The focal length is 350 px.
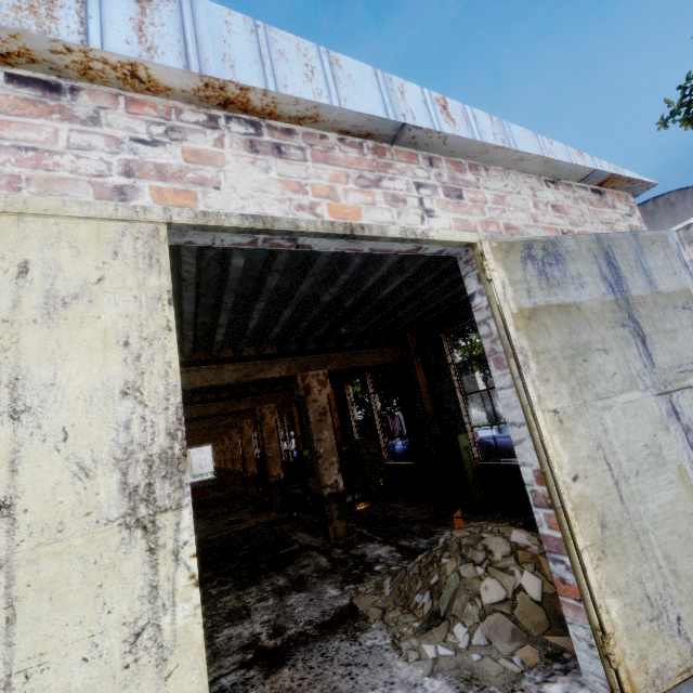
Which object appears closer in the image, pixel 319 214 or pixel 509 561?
pixel 319 214

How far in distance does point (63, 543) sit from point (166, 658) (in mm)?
724

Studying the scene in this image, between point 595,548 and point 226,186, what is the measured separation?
3982mm

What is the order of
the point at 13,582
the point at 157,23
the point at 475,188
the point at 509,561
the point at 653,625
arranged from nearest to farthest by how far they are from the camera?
the point at 13,582 → the point at 157,23 → the point at 653,625 → the point at 475,188 → the point at 509,561

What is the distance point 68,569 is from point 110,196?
2.04 m

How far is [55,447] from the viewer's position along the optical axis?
1688mm

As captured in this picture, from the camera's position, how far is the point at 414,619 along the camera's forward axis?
419cm

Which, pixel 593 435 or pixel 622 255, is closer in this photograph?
pixel 593 435

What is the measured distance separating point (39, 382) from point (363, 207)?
249 cm

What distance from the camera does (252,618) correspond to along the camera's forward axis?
16.6 ft

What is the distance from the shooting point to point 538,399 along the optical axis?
3.03m

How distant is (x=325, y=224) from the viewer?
2.74 metres

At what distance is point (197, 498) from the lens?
22281 millimetres

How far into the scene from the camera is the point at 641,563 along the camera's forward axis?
2832 mm

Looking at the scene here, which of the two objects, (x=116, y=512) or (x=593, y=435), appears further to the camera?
(x=593, y=435)

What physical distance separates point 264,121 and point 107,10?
1.11 metres

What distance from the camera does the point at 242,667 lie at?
13.0 ft

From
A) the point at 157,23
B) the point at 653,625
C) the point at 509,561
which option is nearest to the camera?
the point at 157,23

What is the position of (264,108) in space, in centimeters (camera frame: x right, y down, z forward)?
(-64, -187, 273)

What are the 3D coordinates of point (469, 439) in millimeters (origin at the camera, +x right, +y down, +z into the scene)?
(2904, 2188, 8188)

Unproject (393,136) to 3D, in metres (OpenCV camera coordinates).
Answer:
(0.44, -1.97, 3.26)

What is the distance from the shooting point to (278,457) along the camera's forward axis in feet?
44.7

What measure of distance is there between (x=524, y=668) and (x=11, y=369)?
4491 millimetres
